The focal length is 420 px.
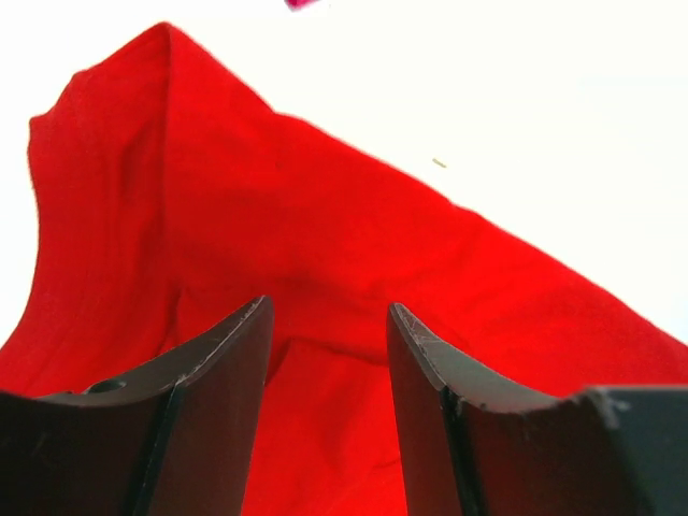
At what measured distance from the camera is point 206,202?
0.20 meters

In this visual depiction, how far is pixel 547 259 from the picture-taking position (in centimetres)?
29.7

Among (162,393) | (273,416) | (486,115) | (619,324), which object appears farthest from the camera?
(619,324)

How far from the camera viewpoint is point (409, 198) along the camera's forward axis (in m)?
0.24

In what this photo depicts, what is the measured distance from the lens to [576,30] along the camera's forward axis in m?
0.27

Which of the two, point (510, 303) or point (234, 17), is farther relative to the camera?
point (510, 303)

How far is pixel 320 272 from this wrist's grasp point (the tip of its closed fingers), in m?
0.08

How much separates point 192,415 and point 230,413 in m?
0.03

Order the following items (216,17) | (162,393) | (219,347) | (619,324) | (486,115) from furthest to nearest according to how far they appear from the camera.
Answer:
(619,324) → (486,115) → (216,17) → (219,347) → (162,393)

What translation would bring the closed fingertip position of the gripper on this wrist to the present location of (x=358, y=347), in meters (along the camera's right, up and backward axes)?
(0.014, -0.031, -0.091)

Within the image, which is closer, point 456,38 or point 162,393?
point 162,393

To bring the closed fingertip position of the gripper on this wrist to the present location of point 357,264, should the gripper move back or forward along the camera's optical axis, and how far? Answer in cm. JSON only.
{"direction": "forward", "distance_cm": 8.3}

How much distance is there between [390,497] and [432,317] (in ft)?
0.41

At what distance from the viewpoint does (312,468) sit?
0.787 ft

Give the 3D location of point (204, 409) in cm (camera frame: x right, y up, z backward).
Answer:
(-2.7, -2.8, -8.2)

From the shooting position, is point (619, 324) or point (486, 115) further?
point (619, 324)

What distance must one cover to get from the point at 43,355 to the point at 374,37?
21.6 cm

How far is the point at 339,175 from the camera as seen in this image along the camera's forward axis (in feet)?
0.72

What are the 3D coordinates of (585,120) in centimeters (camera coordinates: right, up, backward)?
(16.9, 9.8, -29.0)

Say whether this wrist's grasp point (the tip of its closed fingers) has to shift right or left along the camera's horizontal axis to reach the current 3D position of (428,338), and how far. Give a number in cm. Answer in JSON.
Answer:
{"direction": "right", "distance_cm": 2.7}

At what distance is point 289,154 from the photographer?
0.21 meters

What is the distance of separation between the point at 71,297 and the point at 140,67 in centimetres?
10.2

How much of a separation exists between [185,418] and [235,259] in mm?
138

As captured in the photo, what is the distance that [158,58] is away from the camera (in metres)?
0.18

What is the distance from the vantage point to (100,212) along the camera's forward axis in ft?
0.59

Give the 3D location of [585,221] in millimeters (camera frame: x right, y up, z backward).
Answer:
(180, 30, -311)

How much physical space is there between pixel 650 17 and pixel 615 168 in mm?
105
